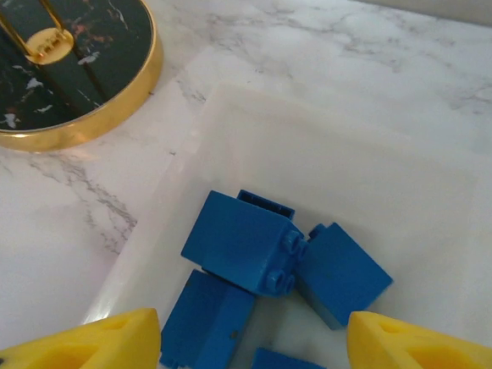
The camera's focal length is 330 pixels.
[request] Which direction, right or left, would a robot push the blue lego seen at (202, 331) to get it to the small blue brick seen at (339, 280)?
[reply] right
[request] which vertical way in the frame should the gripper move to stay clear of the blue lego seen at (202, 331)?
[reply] up
